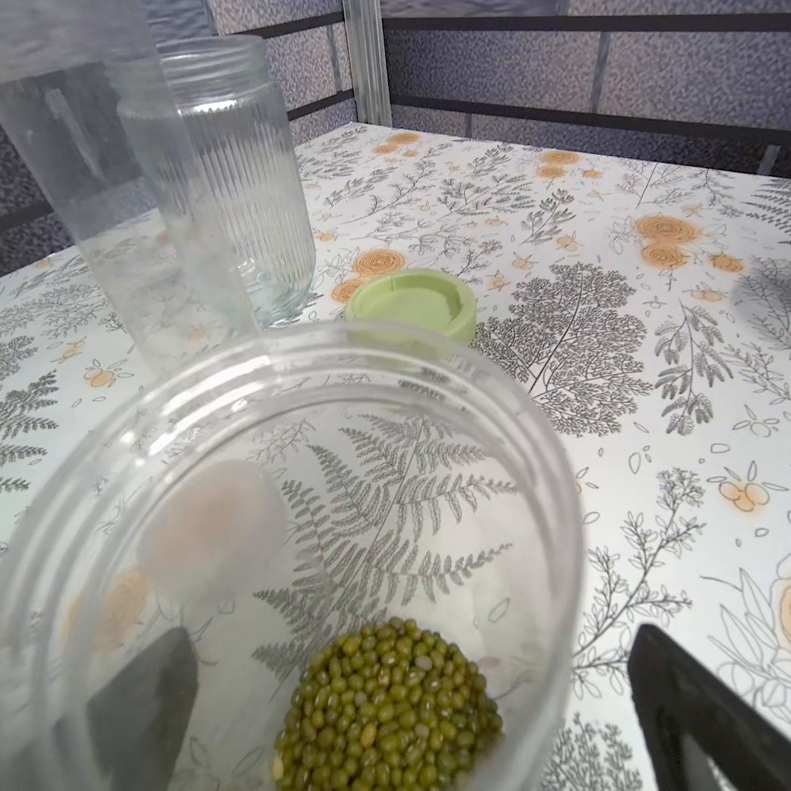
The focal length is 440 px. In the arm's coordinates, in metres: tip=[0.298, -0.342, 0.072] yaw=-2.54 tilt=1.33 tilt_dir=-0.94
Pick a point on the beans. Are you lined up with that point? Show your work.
Beans: at (390, 700)
Going straight down, the gripper lands at: (420, 709)
Error right in the image ≈ -0.008 m
Error up in the image ≈ 0.002 m
Image right, in the arm's axes = (cos(yaw), sin(yaw)) = (cos(-2.54), sin(-2.54)) = (-0.824, -0.566)
Image up, in the arm's axes = (-sin(yaw), cos(yaw)) = (0.566, -0.824)
Move = error right × image right + error up × image up = -0.008 × (-0.824, -0.566) + 0.002 × (0.566, -0.824) = (0.008, 0.003) m
Target = tip + move = (0.298, -0.342) + (0.008, 0.003) = (0.306, -0.339) m
Length of the move = √(0.008² + 0.003²) = 0.009 m
Lined up (within 0.02 m)? 0.009 < 0.02, so yes
